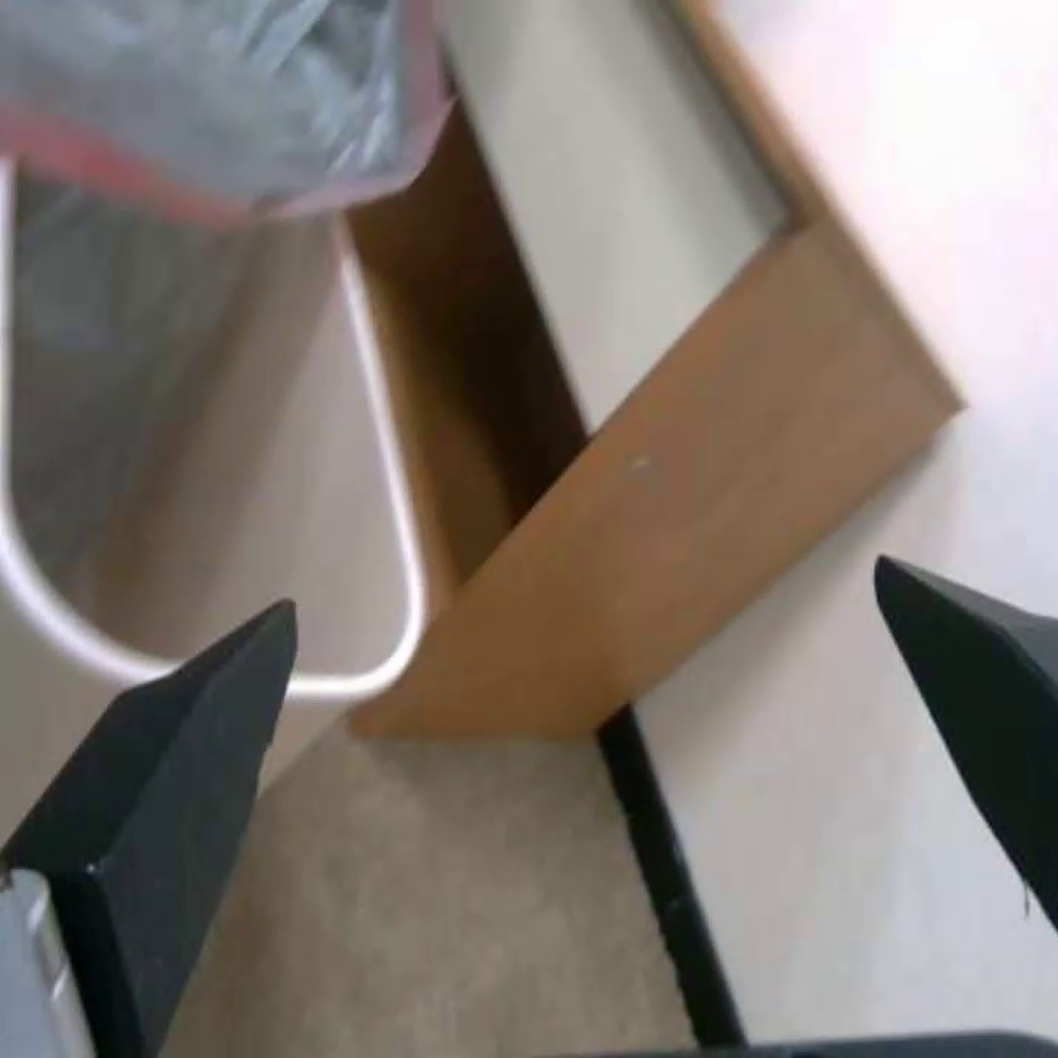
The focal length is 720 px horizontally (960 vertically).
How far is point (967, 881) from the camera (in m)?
0.561
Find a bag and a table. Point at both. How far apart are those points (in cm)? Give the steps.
Bag: at (195, 86), depth: about 26.6 cm
Table: at (709, 484), depth: about 50.7 cm
Gap across the image: about 27.2 cm
Depth gap = 50.7 - 26.6 = 24.1 cm
Total distance = sqrt(gap across the image^2 + depth gap^2) = sqrt(27.2^2 + 24.1^2) = 36.3 cm
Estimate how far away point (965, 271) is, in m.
0.607
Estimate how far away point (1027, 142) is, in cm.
58.5
